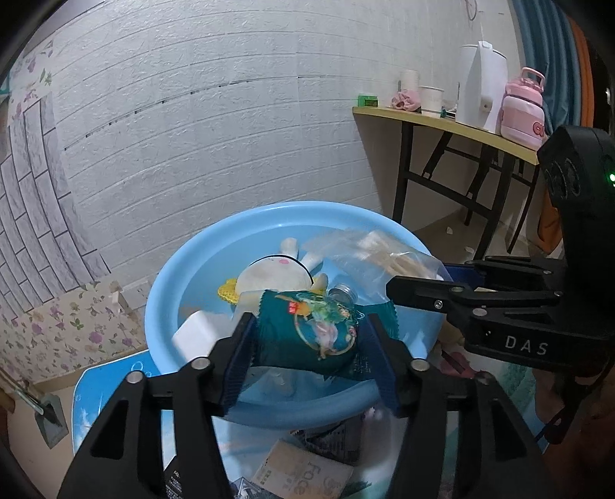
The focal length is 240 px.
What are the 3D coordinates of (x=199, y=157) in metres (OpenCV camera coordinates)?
(-0.286, -0.257, 0.529)

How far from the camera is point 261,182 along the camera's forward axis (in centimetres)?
66.1

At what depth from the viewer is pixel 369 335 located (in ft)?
0.334

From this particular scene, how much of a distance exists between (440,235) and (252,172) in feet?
3.856

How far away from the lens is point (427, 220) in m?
1.252

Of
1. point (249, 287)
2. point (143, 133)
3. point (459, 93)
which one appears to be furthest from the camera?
point (143, 133)

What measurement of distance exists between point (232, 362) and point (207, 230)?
208 mm

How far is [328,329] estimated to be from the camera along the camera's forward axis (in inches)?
4.57

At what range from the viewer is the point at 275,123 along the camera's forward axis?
581mm

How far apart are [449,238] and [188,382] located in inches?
59.13

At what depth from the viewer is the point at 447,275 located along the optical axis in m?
0.146

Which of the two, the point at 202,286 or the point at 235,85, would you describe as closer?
the point at 202,286

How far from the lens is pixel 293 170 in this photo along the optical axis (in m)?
0.691

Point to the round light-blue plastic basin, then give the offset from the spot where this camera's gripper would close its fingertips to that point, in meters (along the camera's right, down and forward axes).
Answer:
(185, 284), offset (-0.125, -0.006, 0.083)

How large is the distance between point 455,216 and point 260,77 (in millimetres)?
1509

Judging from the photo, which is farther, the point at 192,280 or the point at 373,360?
the point at 192,280

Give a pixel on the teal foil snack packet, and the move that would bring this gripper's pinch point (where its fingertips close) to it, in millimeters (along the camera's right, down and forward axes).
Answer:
[319,330], offset (5, 3, -16)

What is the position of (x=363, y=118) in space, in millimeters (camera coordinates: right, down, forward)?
(188, -477, 699)

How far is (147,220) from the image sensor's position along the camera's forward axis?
0.534 metres
